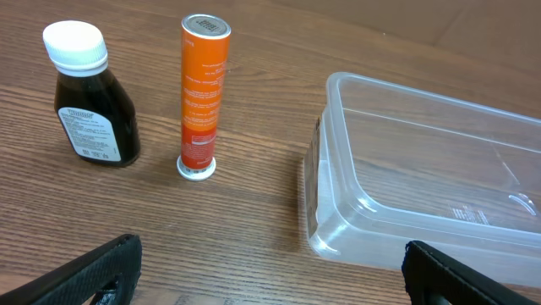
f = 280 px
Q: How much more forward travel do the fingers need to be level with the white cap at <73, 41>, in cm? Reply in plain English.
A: Only counting the approach direction, the white cap at <73, 41> is forward of the fingertip plane by 9.7 centimetres.
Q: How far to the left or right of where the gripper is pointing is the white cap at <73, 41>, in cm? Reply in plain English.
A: Taken left-right from the claw, the white cap at <73, 41> is located 11.3 centimetres left.
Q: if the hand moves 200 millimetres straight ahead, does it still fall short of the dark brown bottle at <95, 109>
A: no
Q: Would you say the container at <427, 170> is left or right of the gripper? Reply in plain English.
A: To line up with the container at <427, 170>, the gripper must shift right.
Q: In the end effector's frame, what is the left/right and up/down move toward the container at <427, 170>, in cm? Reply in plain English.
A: In gripper coordinates, pointing the fingers straight at the container at <427, 170> calls for a shift of 18.7 centimetres right and 9.1 centimetres down.
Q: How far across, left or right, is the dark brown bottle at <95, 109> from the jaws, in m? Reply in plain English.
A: The lateral offset of the dark brown bottle at <95, 109> from the gripper fingertips is 0.118 metres left.
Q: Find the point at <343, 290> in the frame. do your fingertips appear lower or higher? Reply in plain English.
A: The fingertips are higher in the frame.
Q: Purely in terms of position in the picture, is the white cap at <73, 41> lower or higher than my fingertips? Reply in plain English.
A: In the picture, the white cap at <73, 41> appears higher than the fingertips.
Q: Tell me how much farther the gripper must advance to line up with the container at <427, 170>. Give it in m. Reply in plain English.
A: The gripper's remaining advance to be level with the container at <427, 170> is 0.216 metres.
